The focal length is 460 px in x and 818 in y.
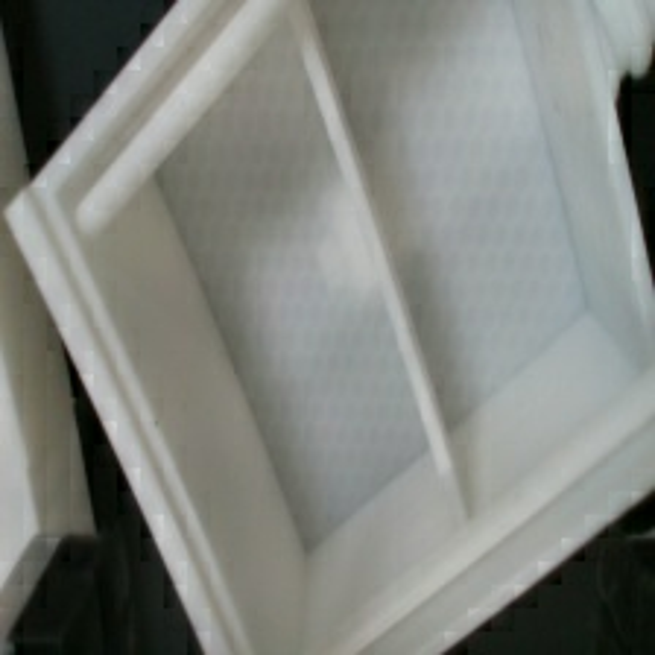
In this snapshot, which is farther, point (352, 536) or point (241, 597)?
point (352, 536)

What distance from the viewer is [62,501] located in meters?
0.168

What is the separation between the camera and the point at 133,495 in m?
0.191

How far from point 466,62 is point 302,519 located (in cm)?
11.8

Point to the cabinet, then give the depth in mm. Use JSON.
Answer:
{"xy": [323, 323], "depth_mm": 180}

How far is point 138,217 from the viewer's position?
0.489 feet

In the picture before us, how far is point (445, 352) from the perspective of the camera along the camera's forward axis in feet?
0.596

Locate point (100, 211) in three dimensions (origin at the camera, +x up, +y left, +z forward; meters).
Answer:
(0.016, 0.060, 0.120)

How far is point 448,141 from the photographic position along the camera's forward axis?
0.167 metres

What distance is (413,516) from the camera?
163 mm

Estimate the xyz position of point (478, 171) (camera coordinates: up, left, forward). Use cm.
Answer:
(3.1, -5.3, 16.9)

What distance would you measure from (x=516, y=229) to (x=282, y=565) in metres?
0.111

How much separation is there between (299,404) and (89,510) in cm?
8.6

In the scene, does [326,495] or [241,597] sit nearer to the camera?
[241,597]

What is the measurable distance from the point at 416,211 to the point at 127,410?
10.6 cm

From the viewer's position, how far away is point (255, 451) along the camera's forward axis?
177mm

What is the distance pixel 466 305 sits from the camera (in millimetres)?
179
